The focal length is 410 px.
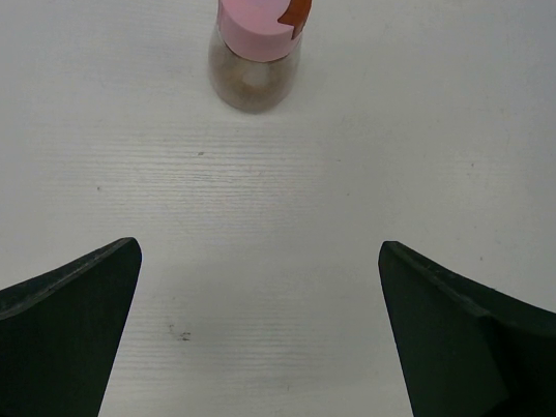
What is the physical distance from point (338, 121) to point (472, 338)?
0.241m

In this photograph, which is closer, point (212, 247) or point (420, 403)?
point (420, 403)

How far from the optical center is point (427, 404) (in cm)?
10.6

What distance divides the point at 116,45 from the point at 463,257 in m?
0.303

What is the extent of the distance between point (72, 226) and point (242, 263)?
120mm

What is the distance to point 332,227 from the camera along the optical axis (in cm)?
30.0

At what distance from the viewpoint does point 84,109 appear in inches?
11.02

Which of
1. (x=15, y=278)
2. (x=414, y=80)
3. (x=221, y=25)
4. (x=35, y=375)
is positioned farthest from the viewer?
(x=414, y=80)

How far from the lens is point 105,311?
0.120m

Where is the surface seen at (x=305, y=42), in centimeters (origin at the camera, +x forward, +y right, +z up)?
(30.5, 2.1, 12.6)

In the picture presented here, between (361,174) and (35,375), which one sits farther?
(361,174)

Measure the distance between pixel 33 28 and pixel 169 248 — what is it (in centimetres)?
18.2

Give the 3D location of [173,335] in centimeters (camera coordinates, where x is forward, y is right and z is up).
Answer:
(28.1, -7.3, -8.8)

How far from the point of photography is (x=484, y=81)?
0.323 meters

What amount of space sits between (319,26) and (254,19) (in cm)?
13.2

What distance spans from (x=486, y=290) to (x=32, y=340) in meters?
0.102

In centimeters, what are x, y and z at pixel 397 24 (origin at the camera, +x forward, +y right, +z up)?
(31.6, 9.4, 14.5)

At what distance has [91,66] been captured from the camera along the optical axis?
28.2cm

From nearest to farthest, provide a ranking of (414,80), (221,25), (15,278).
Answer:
(221,25) → (15,278) → (414,80)

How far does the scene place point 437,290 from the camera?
3.89 inches

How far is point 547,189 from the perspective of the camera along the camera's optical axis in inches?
12.84

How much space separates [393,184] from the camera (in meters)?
0.308

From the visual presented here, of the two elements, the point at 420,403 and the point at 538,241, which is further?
the point at 538,241
